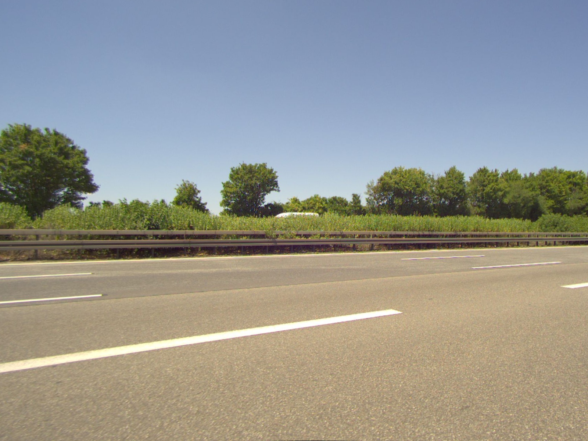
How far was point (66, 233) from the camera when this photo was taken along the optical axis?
15.0 m

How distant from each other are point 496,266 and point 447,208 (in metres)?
48.9

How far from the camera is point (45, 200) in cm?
3297

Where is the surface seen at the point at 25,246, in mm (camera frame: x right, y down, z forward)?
(-9706, 906, 13753)

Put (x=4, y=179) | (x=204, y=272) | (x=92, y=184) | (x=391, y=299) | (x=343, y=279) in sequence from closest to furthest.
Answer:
1. (x=391, y=299)
2. (x=343, y=279)
3. (x=204, y=272)
4. (x=4, y=179)
5. (x=92, y=184)

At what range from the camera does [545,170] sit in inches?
2866

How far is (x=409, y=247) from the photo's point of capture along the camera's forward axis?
860 inches

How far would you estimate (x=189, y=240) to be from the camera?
1644 centimetres

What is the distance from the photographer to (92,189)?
36.7 meters

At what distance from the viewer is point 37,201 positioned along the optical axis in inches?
1294

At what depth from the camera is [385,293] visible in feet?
25.3

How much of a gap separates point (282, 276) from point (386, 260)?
6066 mm

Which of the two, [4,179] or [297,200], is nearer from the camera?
[4,179]

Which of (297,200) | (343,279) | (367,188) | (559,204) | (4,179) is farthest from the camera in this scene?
(559,204)

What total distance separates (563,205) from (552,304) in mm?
84423

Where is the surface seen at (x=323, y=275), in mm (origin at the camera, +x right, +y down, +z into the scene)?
(858, 1535, 10427)

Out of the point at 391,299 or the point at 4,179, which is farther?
the point at 4,179

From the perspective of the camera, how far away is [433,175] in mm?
59529

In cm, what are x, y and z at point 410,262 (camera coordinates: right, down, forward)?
(457, 159, 1390)

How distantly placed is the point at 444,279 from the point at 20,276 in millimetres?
11339

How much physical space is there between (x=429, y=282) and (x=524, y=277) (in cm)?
330

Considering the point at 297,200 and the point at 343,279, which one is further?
the point at 297,200

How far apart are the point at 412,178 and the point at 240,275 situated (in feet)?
152
